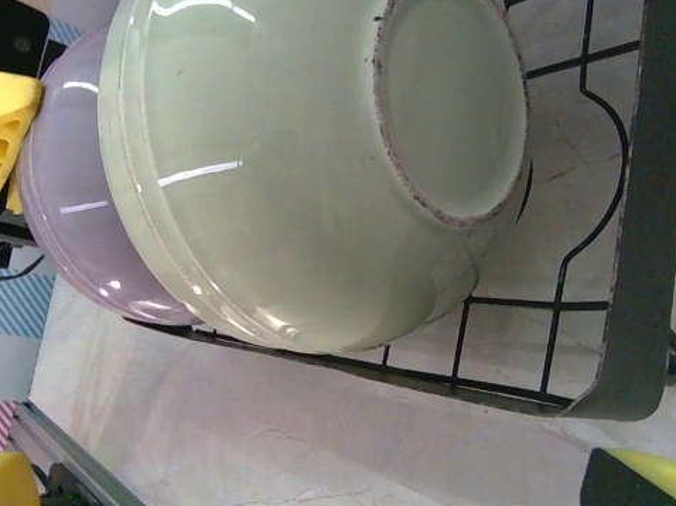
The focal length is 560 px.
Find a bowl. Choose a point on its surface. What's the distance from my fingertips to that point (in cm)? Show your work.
Where the fingertips would meet: at (309, 479), depth ≈ 9.3 cm
Bowl: at (314, 92), depth ≈ 12.9 cm
Ahead = object depth - fingertip depth = 12.9 - 9.3 = 3.6 cm
Right of the fingertips ≈ 0.2 cm
Down from the fingertips ≈ -7.6 cm
Total distance = √(ahead² + right² + down²) = √(3.6² + 0.2² + (-7.6)²) = 8.4 cm
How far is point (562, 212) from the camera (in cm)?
22.0
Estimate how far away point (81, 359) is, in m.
0.593
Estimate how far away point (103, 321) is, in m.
0.567
